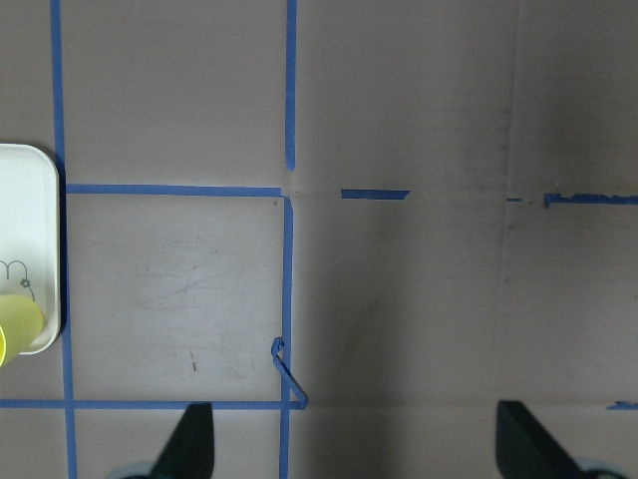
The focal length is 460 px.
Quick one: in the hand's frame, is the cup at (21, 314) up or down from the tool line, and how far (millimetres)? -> It's 47 millimetres down.
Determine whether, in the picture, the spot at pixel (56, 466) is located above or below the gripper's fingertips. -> In the picture, the spot at pixel (56, 466) is below the gripper's fingertips.
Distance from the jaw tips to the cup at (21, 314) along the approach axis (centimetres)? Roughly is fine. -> Close to 30 centimetres.
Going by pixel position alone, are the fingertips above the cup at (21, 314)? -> No.
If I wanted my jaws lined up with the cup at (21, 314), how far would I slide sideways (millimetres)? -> Estimate: 313 millimetres to the left.
